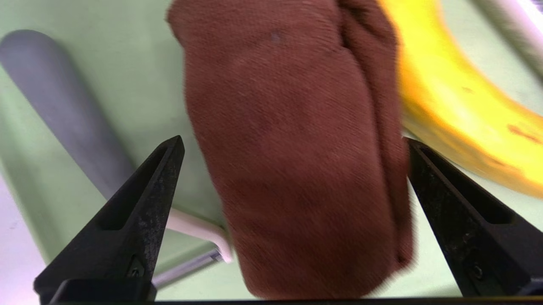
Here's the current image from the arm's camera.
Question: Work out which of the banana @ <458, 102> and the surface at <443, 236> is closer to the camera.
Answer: Closer: the surface at <443, 236>

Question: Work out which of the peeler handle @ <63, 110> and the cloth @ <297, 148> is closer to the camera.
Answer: Closer: the cloth

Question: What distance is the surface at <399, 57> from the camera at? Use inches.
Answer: That's 4.3 in.

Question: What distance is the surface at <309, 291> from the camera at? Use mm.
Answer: Approximately 108 mm.

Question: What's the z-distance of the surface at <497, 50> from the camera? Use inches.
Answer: It's about 5.7 in away.

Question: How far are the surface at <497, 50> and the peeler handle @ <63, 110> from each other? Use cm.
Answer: Roughly 21.7 cm.

